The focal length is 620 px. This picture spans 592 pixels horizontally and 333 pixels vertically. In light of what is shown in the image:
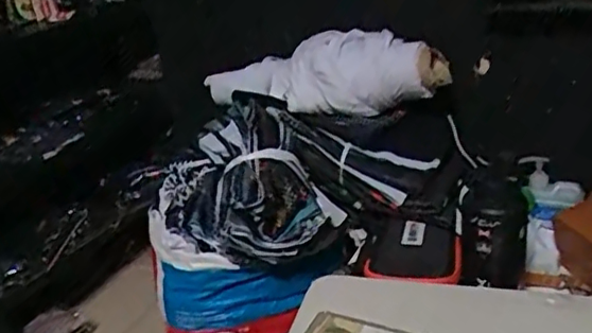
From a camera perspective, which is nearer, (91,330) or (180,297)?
(180,297)

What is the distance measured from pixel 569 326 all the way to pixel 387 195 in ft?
1.185

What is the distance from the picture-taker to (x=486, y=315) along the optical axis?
0.846 m

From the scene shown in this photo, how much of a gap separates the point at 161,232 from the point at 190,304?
5.52 inches

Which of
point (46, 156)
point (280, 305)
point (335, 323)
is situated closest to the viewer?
point (335, 323)

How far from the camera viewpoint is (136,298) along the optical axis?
203.0cm

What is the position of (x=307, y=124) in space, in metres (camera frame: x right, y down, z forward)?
(0.020, -0.075, 1.118)

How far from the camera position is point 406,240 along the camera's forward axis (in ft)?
3.356

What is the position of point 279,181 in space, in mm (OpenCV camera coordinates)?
(-26, 25, 1003)

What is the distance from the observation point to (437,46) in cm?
100.7

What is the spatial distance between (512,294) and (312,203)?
0.334 meters

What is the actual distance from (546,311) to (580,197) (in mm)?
340

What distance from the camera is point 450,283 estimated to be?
865 mm

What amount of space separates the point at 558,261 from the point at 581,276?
0.148 feet

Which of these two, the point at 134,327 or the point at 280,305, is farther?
the point at 134,327

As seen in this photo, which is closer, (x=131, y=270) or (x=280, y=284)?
(x=280, y=284)

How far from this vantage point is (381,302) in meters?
0.924

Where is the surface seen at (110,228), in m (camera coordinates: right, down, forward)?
(-0.636, 0.213, 2.145)

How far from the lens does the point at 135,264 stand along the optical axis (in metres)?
2.107

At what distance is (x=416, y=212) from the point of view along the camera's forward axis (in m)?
1.062

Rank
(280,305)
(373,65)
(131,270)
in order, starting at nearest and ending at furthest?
(373,65)
(280,305)
(131,270)

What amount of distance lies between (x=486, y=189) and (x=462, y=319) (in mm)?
190

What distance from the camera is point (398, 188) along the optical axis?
1056 millimetres
